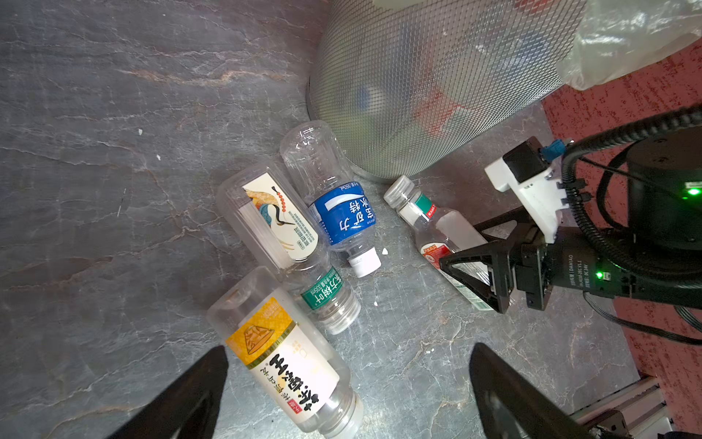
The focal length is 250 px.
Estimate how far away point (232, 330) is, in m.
0.185
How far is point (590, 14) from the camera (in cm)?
13.7
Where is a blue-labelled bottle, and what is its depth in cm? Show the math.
Position in the image: (327, 188)
Opposite edges: (296, 126), (372, 271)
Size in pixels = √((372 − 296)² + (271 − 126)²) = 164 px
Actual size ≈ 16.0 cm
Depth = focal length × actual size ÷ size in pixels = 250 × 16.0 ÷ 164 = 24.4 cm
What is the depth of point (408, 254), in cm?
34.0
